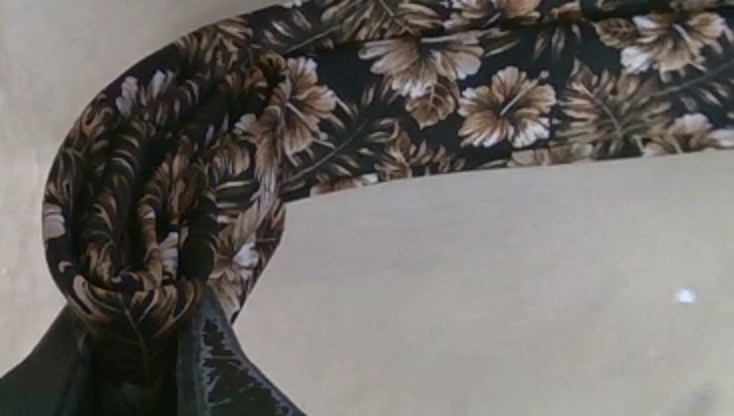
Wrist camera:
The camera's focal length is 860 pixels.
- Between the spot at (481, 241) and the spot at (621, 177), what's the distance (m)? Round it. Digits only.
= 0.04
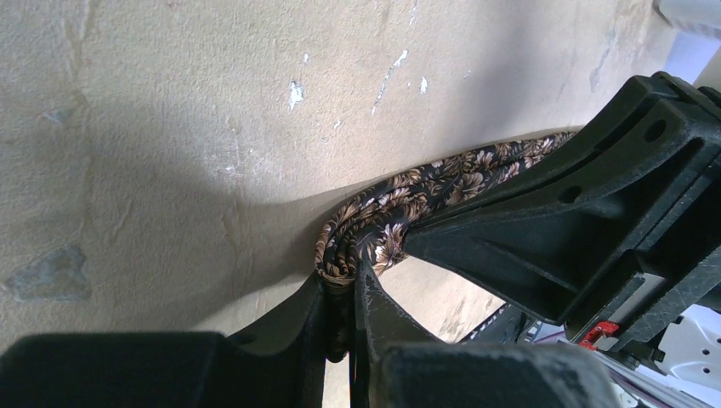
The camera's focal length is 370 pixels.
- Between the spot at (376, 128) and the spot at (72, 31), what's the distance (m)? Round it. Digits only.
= 0.10
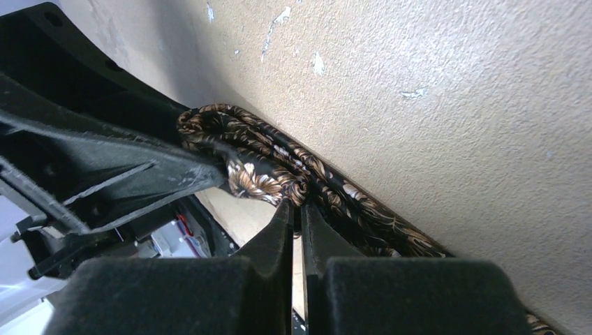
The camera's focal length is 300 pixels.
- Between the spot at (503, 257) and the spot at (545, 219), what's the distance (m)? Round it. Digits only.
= 0.02
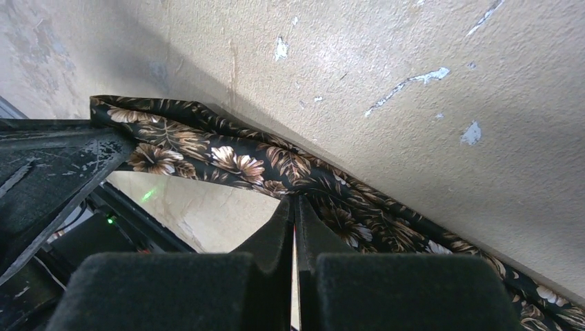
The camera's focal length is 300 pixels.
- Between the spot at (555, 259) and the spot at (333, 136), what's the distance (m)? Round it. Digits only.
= 0.09
